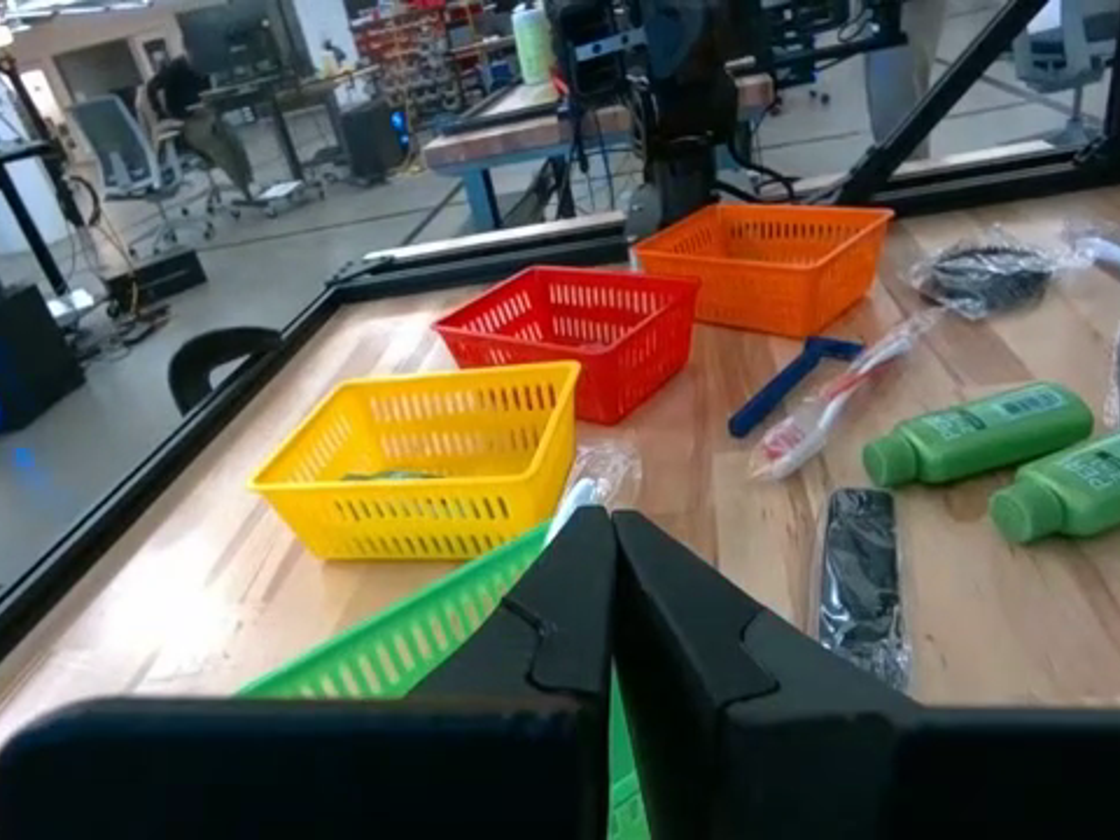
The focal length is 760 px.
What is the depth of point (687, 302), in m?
0.483
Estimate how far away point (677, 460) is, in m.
0.411
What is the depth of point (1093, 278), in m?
0.489
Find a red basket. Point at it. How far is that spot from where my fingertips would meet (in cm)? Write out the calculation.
Where the fingertips would meet: at (614, 559), depth ~ 11.0 cm
Red basket: at (568, 299), depth ~ 55.7 cm
Ahead = object depth - fingertip depth = 55.7 - 11.0 = 44.7 cm
Right of the fingertips ~ 0.8 cm
Down from the fingertips ~ -11.2 cm
Total distance = sqrt(ahead**2 + right**2 + down**2) = sqrt(44.7**2 + 0.8**2 + (-11.2)**2) = 46.1 cm
